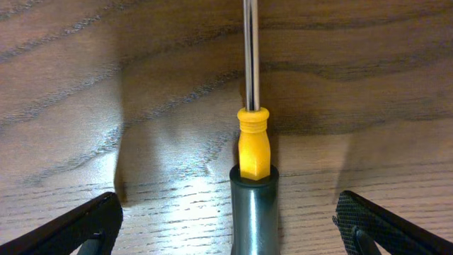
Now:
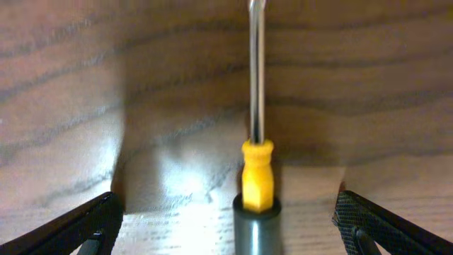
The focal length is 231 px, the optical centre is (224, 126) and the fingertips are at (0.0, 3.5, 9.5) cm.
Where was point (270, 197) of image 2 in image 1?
[266, 166]
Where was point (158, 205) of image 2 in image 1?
[154, 181]
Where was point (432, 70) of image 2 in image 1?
[432, 29]
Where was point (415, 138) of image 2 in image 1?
[414, 102]
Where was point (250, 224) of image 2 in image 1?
[248, 194]
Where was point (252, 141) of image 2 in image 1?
[247, 109]
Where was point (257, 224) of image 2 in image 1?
[254, 193]
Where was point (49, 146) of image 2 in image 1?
[38, 122]
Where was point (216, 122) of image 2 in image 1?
[210, 90]
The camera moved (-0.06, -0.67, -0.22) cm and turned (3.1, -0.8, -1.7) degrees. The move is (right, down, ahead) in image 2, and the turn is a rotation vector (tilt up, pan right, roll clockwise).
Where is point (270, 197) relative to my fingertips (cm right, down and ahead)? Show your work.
In image 1: (266, 166)
Lens distortion: small
With the camera's turn undone = (266, 166) rotated by (-3.1, 0.8, 1.7) degrees = (268, 180)
Shift in y = 180 - 197 = -17 px
Pixels from centre = 180 - 126 = 54 px
Depth = (focal length * move down - pixels from centre * move ahead) / shift = (231 * (-0.67) - 54 * (-0.22)) / (-17) = (-154.77 - (-11.88)) / (-17) = -142.89 / (-17) = 8.4 cm
Right of the camera = (x - centre x) * depth / focal length = (270 - 224) * 8.4 / 231 = 1.7 cm
Down from the camera = (y - centre y) * depth / focal length = (197 - 126) * 8.4 / 231 = 2.6 cm
From the fingertips = (right, down, depth) - fingertips = (1.7, 2.6, 8.4) - (0.0, 3.5, 9.5) = (1.7, -0.9, -1.1) cm
Would closing now pinch that exact spot? maybe
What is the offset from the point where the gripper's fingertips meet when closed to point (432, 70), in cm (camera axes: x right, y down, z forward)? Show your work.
In image 1: (432, 29)
Lens distortion: small
With the camera's turn undone = (432, 29) rotated by (-3.1, 0.8, 1.7) degrees = (436, 48)
Shift in y = 48 - 70 = -22 px
Pixels from centre = 48 - 126 = -78 px
Depth = (focal length * move down - pixels from centre * move ahead) / shift = (231 * (-0.67) - (-78) * (-0.22)) / (-22) = (-154.77 - 17.16) / (-22) = -171.93 / (-22) = 7.8 cm
Right of the camera = (x - centre x) * depth / focal length = (432 - 224) * 7.8 / 231 = 7.0 cm
Down from the camera = (y - centre y) * depth / focal length = (70 - 126) * 7.8 / 231 = -1.9 cm
From the fingertips = (right, down, depth) - fingertips = (7.0, -1.9, 7.8) - (0.0, 3.5, 9.5) = (7.0, -5.4, -1.7) cm
Would closing now pinch that exact spot? no
